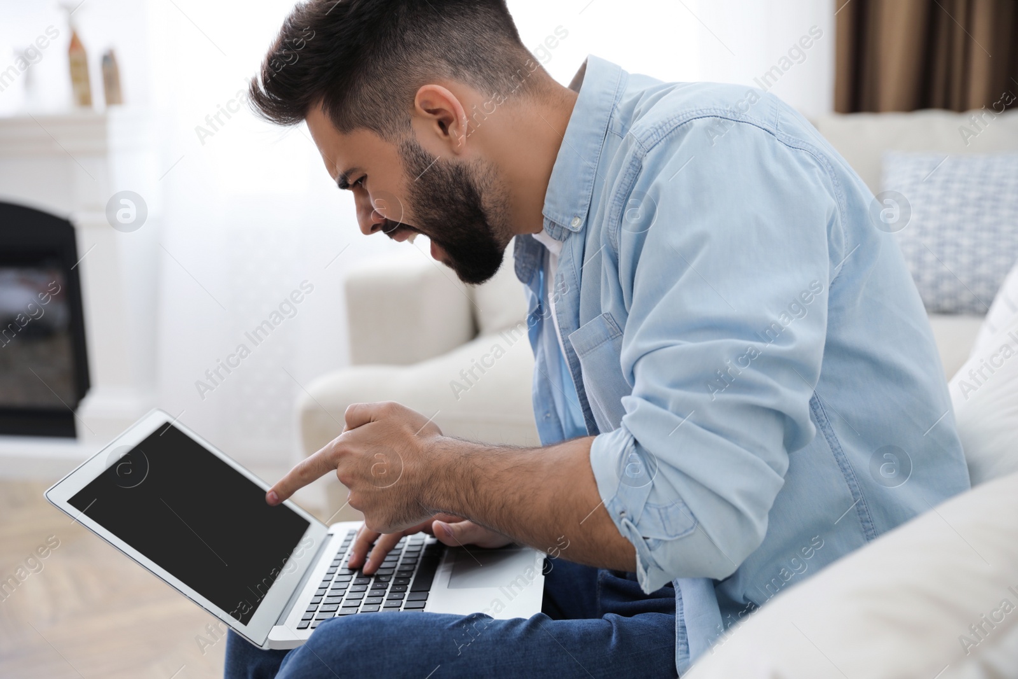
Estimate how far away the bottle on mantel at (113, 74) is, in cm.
226.6
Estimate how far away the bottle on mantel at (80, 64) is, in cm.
226.0
